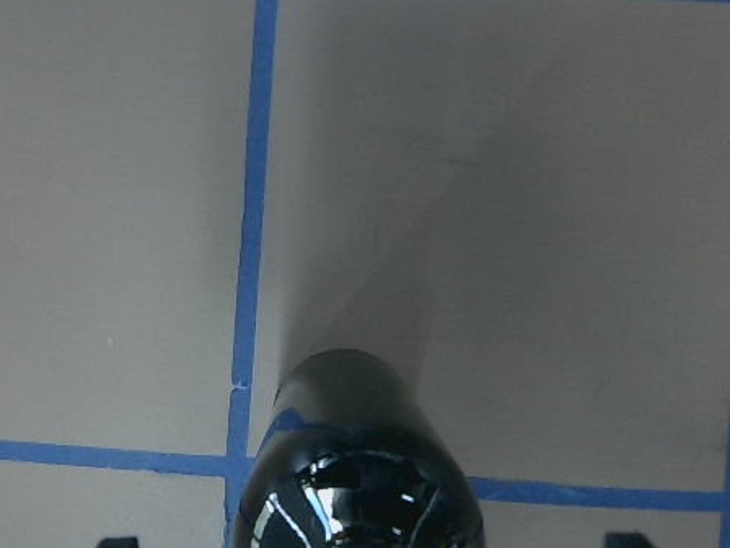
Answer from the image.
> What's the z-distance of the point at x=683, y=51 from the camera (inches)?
14.2 inches or so.
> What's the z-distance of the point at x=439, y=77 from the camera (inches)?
14.0 inches or so.
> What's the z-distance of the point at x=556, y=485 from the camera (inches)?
14.7 inches or so.
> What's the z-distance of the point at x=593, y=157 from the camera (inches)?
14.3 inches or so.
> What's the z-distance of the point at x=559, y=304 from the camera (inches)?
14.4 inches or so.
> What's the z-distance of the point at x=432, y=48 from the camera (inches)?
13.9 inches or so.
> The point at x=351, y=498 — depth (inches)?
7.8 inches from the camera.
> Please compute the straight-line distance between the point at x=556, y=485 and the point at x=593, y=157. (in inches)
It's about 6.2 inches.
